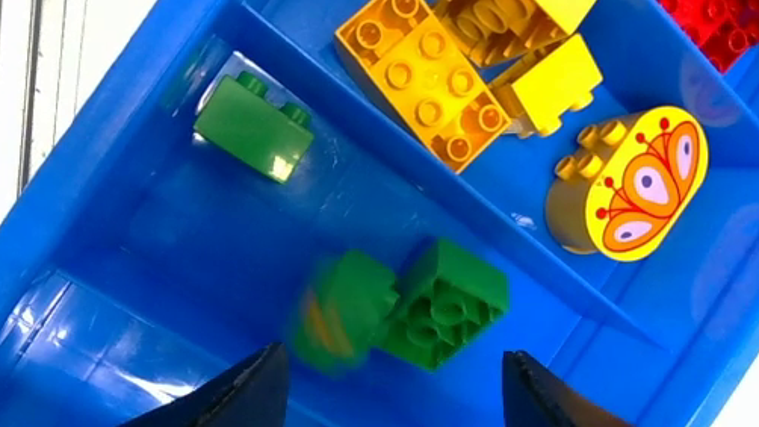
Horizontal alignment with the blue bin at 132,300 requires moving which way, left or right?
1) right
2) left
2
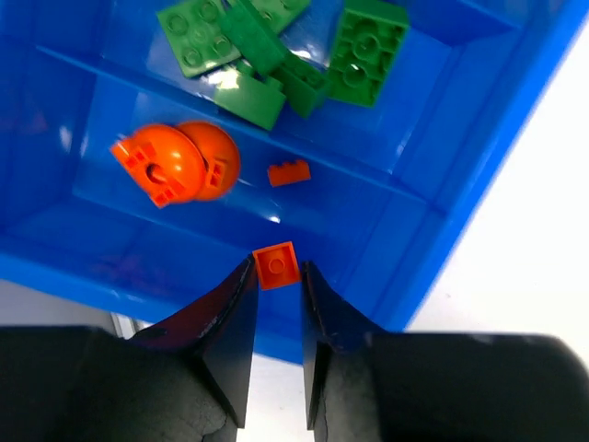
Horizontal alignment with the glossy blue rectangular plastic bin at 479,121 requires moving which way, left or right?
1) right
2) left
1
